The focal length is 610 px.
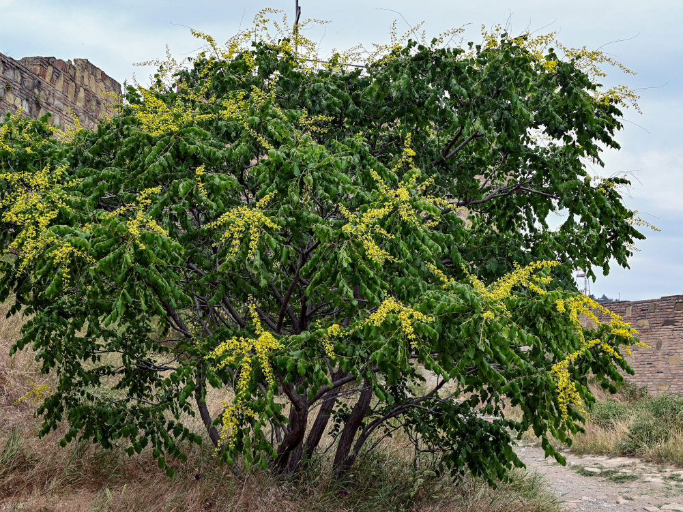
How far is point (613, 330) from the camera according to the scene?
3.44 meters

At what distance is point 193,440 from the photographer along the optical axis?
4.39 m

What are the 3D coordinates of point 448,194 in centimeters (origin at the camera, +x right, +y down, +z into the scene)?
(90, -52, 518)

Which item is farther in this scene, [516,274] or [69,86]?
[69,86]

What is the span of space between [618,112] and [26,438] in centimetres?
550

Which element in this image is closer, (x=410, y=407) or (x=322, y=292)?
(x=322, y=292)

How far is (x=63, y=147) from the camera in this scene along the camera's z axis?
431 cm

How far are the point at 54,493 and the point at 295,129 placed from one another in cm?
304

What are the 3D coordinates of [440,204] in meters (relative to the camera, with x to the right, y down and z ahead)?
(0.69, -0.36, 4.30)

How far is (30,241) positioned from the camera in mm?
3104

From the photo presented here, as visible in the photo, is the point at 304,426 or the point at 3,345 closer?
the point at 304,426

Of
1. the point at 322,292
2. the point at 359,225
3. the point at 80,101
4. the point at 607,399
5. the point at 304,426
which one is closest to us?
the point at 359,225

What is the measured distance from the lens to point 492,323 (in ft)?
9.02

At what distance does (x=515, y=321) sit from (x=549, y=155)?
219 centimetres

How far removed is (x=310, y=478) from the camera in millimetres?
5130

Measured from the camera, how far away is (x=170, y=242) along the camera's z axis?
2889 millimetres

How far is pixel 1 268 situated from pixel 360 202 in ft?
8.74

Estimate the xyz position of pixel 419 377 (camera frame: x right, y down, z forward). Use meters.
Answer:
(0.64, 1.00, 5.08)

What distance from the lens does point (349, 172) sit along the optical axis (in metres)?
3.88

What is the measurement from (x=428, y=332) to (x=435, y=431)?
2798 millimetres

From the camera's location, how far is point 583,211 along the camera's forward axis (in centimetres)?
439

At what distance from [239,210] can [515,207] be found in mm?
3131

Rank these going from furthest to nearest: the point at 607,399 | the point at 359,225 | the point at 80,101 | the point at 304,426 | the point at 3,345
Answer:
1. the point at 80,101
2. the point at 607,399
3. the point at 3,345
4. the point at 304,426
5. the point at 359,225
